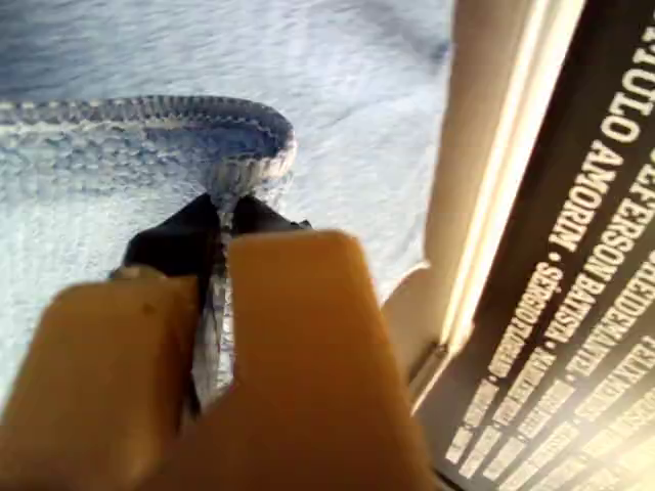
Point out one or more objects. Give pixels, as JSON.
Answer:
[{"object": "cloth", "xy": [154, 132]}]

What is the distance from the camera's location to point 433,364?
0.734 metres
